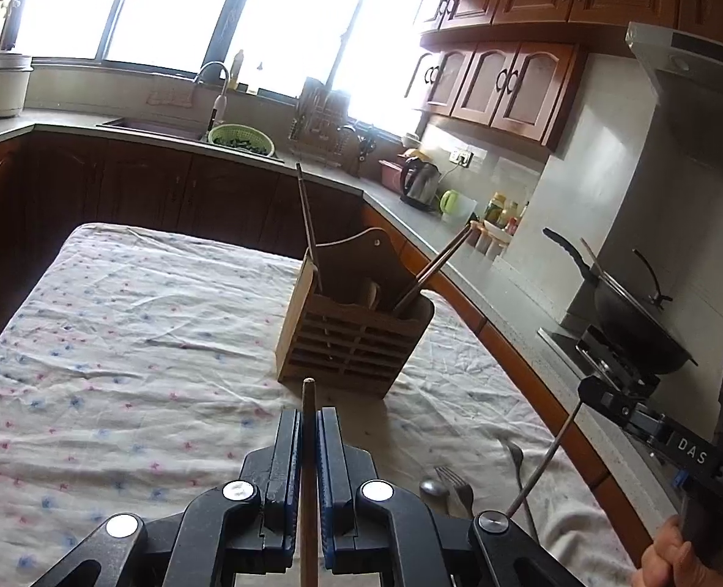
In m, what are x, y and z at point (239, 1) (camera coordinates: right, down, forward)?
(-0.588, -1.655, 1.561)

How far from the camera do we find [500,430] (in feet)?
1.66

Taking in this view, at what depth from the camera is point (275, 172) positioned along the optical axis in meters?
1.43

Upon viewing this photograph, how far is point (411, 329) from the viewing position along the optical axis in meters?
0.42

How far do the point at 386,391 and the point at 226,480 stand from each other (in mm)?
242

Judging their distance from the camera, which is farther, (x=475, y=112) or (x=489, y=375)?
(x=475, y=112)

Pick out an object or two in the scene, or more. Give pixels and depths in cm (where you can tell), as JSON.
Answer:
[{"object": "fork", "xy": [457, 489], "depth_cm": 35.7}, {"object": "stove", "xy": [610, 354], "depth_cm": 75.0}, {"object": "green colander", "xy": [242, 140]}, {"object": "wooden chopstick", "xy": [307, 563]}, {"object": "kettle", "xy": [421, 181], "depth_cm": 171.0}, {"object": "slatted wooden utensil holder", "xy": [353, 327], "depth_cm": 40.4}]

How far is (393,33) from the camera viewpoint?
76.53 inches

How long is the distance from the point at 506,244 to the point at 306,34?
161.8 cm

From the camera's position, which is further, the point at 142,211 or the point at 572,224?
the point at 142,211

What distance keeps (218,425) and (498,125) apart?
139.7 cm

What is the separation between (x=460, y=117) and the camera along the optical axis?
1.50 metres

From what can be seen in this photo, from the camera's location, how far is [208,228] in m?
1.45

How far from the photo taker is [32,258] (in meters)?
1.18

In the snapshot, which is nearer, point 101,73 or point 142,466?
point 142,466

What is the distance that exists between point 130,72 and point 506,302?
1.97m

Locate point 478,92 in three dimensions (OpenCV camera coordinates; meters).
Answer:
(0.528, -0.859, 1.408)

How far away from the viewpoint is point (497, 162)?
165.9 cm
